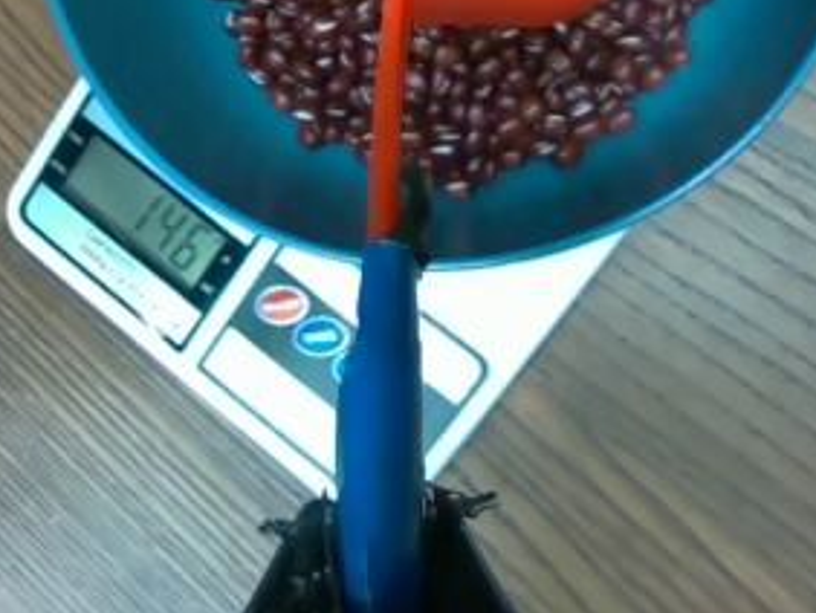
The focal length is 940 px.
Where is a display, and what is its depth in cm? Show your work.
Position in the image: (114, 189)
Endpoints: (79, 163), (209, 265)
Span in pixels = √((209 - 79)² + (265 - 163)²) = 165 px
Physical span ≈ 5.0 cm
Depth = focal length · physical span / span in pixels = 940 · 5.0 / 165 = 28.5 cm
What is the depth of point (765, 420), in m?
0.26
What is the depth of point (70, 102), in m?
0.28
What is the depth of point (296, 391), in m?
0.27
